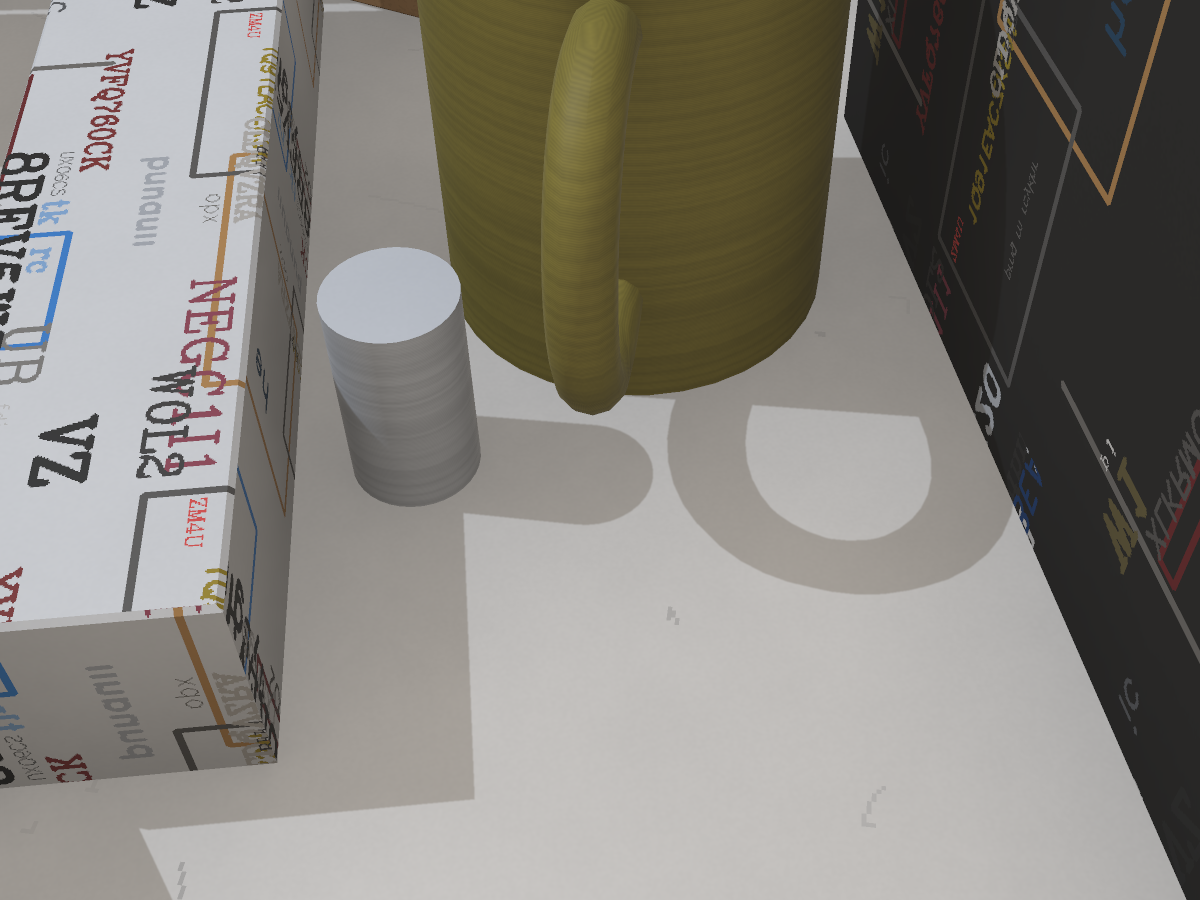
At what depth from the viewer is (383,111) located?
0.31 m

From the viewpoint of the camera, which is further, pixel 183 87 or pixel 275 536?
pixel 183 87

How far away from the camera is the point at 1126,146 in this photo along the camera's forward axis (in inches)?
7.05

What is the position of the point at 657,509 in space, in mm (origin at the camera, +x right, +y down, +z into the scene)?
(9, 9, 235)

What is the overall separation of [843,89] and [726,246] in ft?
0.32

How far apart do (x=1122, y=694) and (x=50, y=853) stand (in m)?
0.15

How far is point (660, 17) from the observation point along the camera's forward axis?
7.80 inches

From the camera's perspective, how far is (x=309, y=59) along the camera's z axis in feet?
0.99

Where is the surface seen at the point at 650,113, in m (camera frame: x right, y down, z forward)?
(0.007, -0.048, 0.209)

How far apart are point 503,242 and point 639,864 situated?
100 millimetres

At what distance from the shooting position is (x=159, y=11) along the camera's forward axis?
10.55 inches

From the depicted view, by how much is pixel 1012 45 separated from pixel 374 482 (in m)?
0.12

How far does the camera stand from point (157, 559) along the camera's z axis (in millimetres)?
183

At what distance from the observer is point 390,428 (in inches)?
8.76

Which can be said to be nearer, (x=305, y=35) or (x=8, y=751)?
(x=8, y=751)

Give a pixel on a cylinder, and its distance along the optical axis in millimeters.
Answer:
(402, 374), 214 millimeters

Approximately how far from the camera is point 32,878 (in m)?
0.20

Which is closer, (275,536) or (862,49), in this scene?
(275,536)
